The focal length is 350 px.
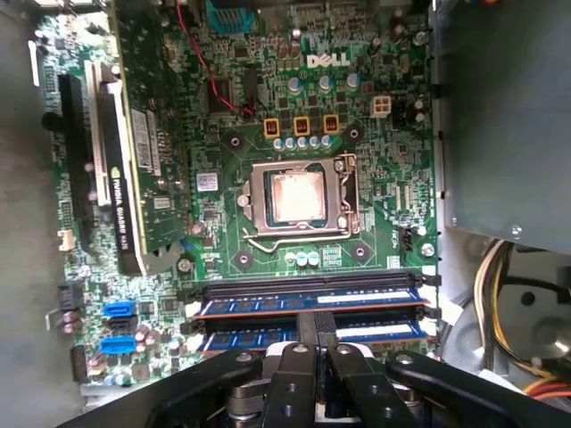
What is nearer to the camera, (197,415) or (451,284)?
(197,415)

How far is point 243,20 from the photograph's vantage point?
207mm

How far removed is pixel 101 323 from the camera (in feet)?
0.766

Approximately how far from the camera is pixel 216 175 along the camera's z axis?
22.6 cm

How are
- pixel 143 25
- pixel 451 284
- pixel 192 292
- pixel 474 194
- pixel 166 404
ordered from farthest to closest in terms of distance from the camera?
pixel 451 284
pixel 192 292
pixel 474 194
pixel 143 25
pixel 166 404

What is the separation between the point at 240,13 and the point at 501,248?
0.683ft

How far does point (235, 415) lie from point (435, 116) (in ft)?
0.686

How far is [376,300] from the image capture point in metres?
0.201

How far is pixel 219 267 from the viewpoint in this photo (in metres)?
0.230

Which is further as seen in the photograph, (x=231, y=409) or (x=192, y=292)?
(x=192, y=292)

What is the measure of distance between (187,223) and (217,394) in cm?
12.9

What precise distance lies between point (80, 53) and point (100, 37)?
16 millimetres

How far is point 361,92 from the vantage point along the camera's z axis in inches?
8.64

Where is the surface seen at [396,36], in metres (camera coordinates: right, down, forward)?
(0.067, -0.110, 0.212)

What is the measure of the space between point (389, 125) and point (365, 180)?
3.8 cm

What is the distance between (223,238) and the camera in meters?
0.229

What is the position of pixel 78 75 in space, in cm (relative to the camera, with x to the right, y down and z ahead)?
(-13.2, -9.1, 22.2)

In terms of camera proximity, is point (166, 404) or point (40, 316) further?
point (40, 316)

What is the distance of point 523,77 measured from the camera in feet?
0.483

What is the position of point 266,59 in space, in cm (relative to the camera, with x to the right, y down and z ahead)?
(-1.2, -10.0, 22.0)

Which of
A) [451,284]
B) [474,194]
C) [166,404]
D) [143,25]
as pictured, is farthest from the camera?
[451,284]

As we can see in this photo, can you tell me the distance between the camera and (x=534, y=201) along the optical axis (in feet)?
0.476
